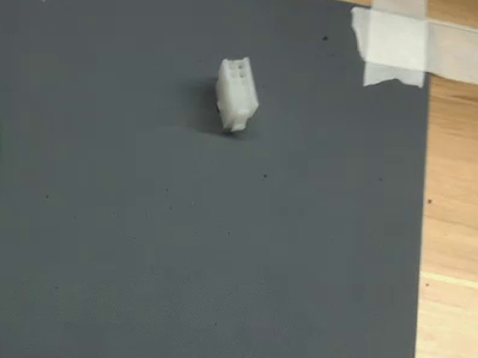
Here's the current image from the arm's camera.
What distance is the white terminal from the camera at? Round it. 33 cm.
How big is the white terminal along its longest side? Round it. 3 cm.
